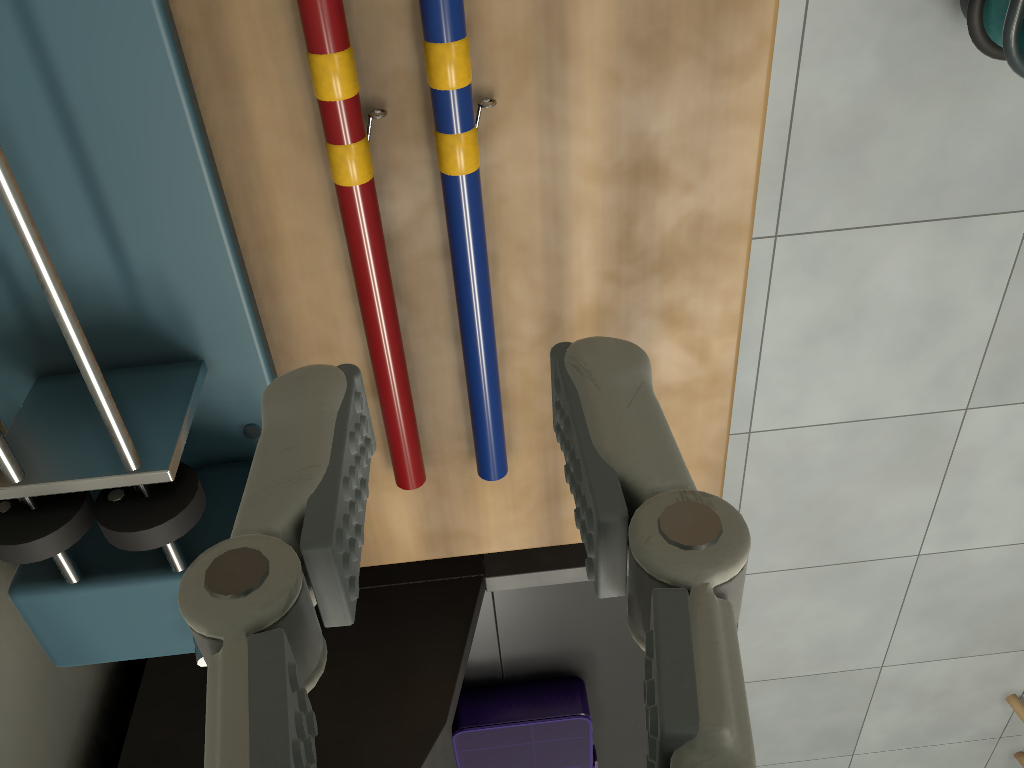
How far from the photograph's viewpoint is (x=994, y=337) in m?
1.453

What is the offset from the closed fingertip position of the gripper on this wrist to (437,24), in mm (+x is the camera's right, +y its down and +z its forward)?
(-18, -128, 174)

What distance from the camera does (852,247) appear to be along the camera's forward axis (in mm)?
1323

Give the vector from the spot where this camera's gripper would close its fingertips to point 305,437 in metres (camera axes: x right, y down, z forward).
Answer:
(-0.019, -0.001, -0.010)

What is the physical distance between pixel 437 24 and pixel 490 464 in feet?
0.660

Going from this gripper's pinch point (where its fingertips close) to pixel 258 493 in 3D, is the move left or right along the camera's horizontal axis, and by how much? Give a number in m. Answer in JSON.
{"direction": "left", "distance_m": 0.023}

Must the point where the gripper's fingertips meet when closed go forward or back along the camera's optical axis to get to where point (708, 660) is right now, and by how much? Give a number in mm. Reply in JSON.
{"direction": "back", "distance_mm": 38}

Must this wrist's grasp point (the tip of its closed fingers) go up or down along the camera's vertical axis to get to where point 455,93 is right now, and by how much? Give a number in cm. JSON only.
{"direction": "up", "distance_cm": 10.9}

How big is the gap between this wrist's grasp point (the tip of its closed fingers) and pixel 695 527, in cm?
3.8

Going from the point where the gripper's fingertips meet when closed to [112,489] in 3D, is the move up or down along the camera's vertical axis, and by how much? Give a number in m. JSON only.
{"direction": "down", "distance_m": 0.032}

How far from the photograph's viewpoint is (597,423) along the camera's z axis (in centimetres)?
10.9

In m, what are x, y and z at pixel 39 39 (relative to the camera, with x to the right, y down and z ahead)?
(-0.154, -0.113, 0.289)

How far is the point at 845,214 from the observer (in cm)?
128.7

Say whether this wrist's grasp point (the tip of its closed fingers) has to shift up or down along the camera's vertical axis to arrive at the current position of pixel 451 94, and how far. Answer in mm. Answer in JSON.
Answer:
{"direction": "up", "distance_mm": 109}

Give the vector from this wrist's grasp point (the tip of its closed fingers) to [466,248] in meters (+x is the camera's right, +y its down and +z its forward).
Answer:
(-0.011, -0.061, 0.227)

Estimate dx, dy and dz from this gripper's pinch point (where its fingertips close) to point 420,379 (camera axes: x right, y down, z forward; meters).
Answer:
(-0.035, -0.010, 0.283)

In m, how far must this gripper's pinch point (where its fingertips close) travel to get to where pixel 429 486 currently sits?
0.329

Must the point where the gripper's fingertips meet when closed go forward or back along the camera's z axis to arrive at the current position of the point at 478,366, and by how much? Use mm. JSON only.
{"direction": "forward", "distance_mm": 262}
